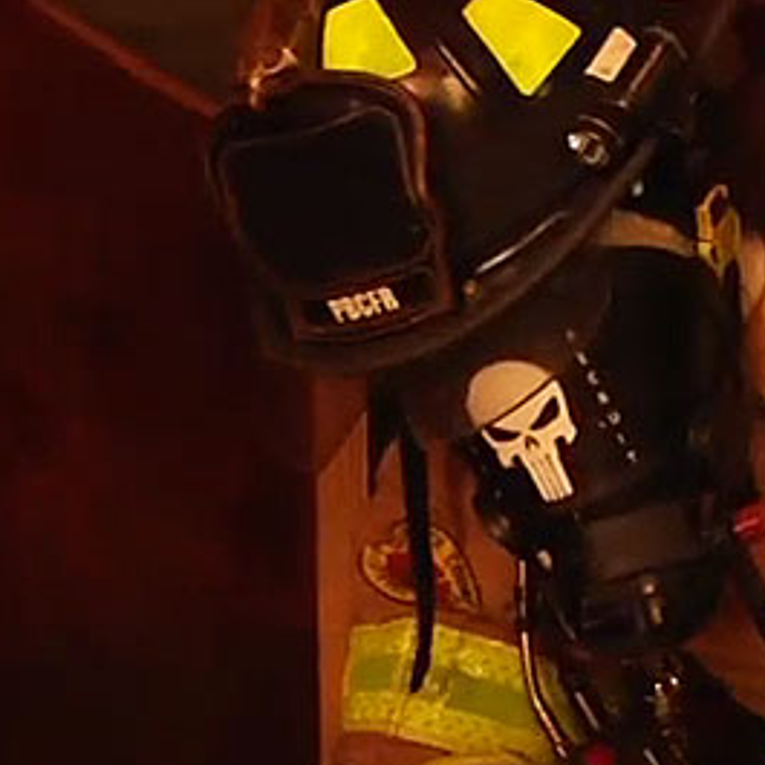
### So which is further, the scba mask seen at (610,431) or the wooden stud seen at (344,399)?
My answer is the wooden stud.

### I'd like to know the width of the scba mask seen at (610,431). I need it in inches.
I'd estimate 6.3 in.

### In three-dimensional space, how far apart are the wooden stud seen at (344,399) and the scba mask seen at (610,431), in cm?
approx 41.8 cm

